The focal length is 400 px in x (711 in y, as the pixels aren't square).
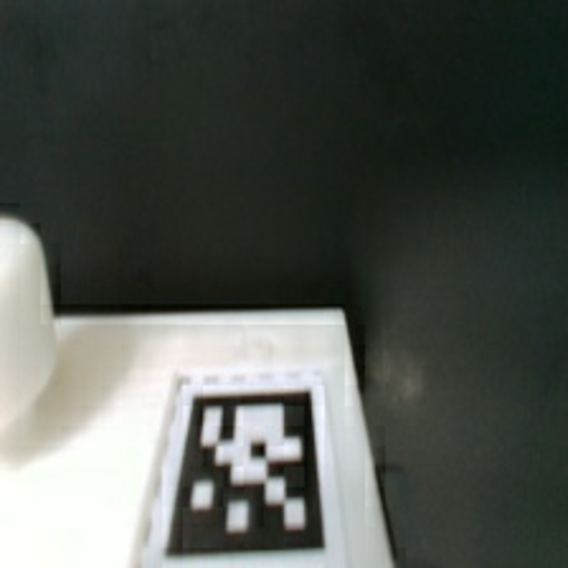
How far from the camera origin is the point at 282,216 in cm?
8.4

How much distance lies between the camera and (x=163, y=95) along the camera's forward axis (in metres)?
0.078

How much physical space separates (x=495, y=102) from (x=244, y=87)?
0.164 feet

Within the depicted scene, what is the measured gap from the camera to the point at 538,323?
92 mm

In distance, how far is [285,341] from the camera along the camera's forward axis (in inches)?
3.03

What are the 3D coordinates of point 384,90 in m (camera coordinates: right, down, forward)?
(0.019, -0.021, 0.079)

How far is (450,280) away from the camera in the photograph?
89mm

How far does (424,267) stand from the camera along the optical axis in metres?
0.088

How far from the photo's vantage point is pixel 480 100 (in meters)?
0.080

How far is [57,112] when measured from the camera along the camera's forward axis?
78 millimetres

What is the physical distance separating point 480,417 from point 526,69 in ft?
0.150

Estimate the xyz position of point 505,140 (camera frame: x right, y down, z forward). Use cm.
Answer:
(4.4, -1.6, 8.2)

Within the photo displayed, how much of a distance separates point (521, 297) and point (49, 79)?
4.01 inches

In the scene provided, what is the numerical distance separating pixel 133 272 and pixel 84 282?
0.010 m

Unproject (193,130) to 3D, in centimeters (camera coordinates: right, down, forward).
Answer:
(-1.9, -1.7, 8.0)

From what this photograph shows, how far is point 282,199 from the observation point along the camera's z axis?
83mm

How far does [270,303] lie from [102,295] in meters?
0.036
